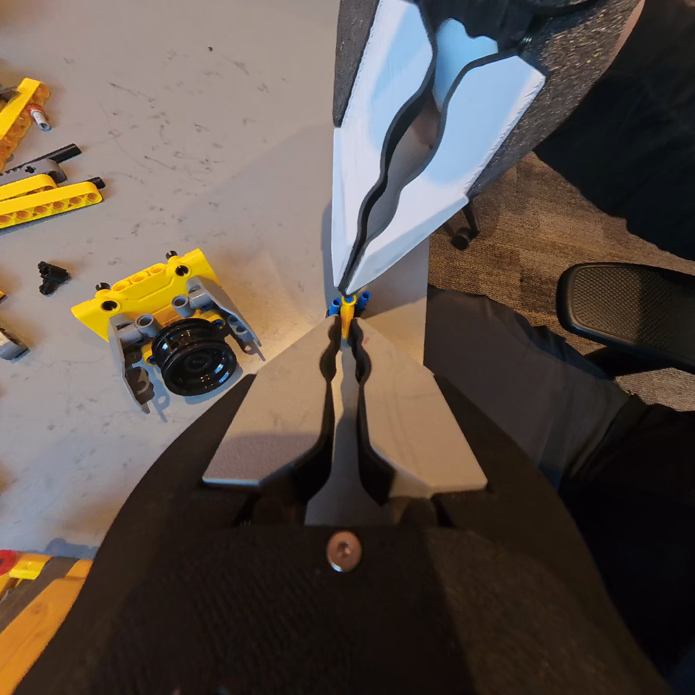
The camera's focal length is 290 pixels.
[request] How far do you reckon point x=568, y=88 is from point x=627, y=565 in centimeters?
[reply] Roughly 29 centimeters.
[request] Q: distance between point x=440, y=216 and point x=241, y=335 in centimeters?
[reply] Approximately 10 centimeters.
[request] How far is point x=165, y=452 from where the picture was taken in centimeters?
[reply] 7 centimeters or so.
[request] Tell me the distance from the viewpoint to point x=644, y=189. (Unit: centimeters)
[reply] Close to 21 centimeters.
